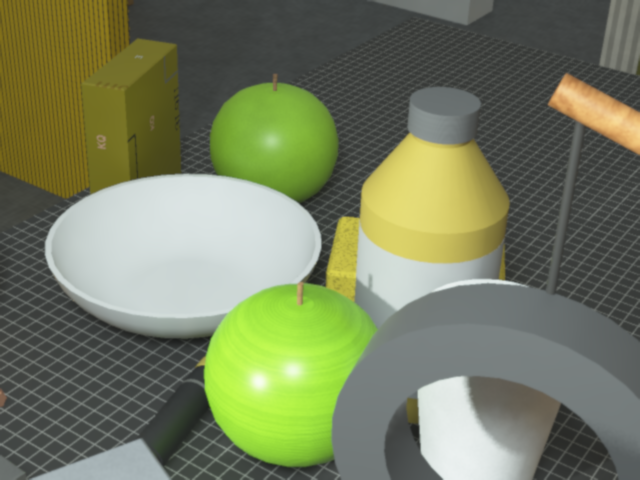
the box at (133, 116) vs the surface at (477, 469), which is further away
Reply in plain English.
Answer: The box at (133, 116) sits farther back.
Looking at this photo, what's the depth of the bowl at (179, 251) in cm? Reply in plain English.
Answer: The depth is 62 cm.
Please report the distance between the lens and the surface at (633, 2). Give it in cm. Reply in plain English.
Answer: The camera is 227 cm from the surface at (633, 2).
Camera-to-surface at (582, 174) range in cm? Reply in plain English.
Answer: Its depth is about 73 cm.
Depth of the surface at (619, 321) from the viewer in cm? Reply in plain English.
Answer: Maybe 59 cm.
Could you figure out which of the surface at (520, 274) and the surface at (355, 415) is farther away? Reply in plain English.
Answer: The surface at (520, 274) is the more distant one.
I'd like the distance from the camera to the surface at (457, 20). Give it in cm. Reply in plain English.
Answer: Close to 277 cm.
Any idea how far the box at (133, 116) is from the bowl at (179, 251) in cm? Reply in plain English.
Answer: Best guess: 8 cm.
